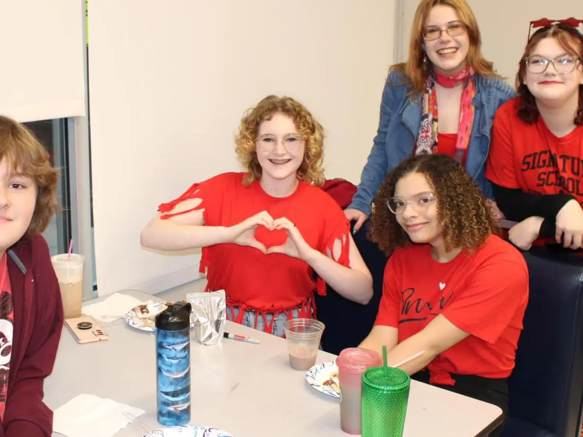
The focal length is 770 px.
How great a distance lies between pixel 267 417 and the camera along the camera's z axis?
1.61 meters

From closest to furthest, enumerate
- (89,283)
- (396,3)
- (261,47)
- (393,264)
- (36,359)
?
(36,359), (393,264), (89,283), (261,47), (396,3)

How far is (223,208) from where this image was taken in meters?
2.38

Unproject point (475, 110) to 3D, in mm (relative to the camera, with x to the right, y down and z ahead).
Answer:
(588, -347, 2531)

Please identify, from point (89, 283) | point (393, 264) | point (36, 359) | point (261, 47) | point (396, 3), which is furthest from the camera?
point (396, 3)

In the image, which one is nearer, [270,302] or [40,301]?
[40,301]

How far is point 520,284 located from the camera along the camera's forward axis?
6.65ft

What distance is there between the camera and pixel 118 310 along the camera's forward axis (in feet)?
7.27

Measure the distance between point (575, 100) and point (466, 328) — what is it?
787 mm

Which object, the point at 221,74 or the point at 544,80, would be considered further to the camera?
the point at 221,74

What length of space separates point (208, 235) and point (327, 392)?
2.35 ft

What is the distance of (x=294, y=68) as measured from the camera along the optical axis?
3.46m

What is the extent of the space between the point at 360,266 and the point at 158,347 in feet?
2.91

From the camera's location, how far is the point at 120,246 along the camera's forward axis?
2745mm

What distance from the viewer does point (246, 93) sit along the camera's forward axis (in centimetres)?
322

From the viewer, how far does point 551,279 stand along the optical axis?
7.01 feet

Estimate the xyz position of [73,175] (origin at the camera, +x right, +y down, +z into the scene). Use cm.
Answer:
(-75, -15, 261)

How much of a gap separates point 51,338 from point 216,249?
0.75 meters

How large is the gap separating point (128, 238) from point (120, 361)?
0.95 metres

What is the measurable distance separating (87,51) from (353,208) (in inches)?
41.1

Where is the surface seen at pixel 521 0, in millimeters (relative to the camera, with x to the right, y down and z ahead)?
(1137, -1081, 3938)

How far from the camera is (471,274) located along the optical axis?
205cm

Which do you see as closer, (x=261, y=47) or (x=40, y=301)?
(x=40, y=301)
